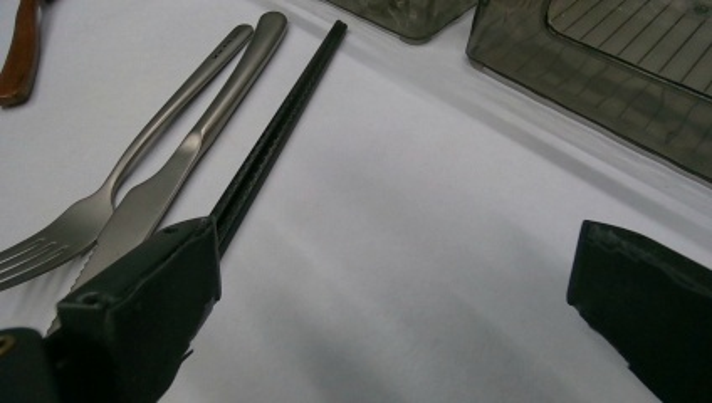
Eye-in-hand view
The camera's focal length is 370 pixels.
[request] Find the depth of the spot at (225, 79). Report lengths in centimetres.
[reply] The depth is 19.6 cm.
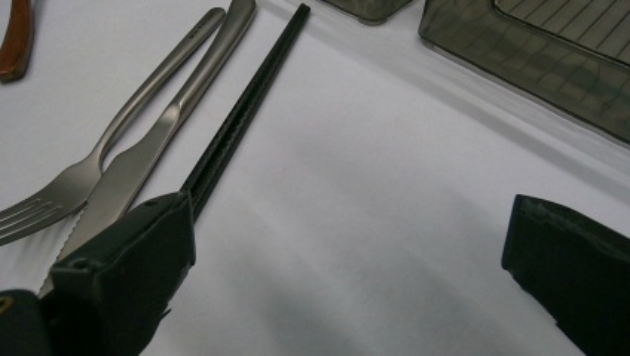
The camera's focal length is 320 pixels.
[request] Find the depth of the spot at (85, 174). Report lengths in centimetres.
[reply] The depth is 14.8 cm.
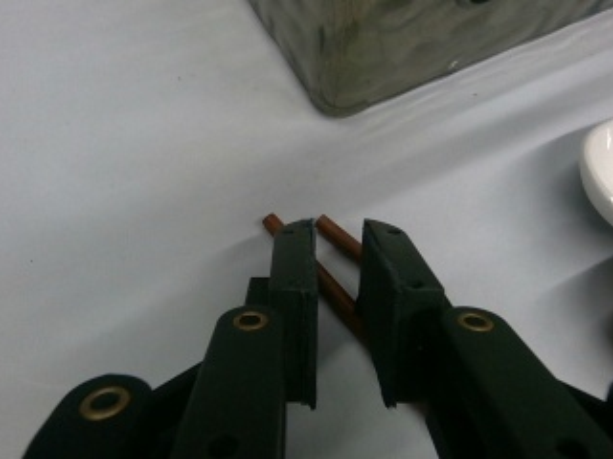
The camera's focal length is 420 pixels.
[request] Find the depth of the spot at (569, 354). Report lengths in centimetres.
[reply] The depth is 11.1 cm.
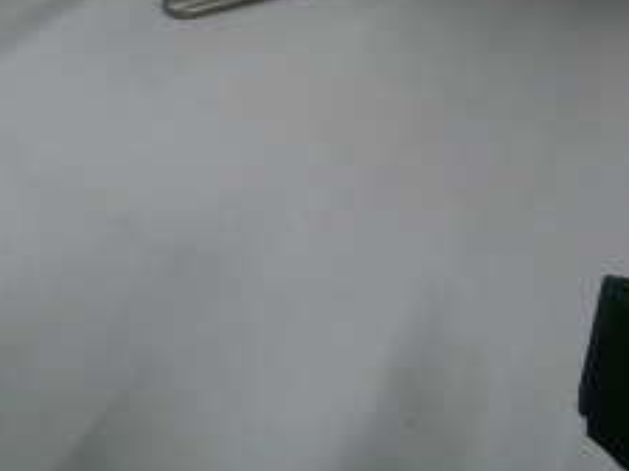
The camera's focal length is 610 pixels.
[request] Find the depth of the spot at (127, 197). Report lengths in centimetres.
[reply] The depth is 15.3 cm.
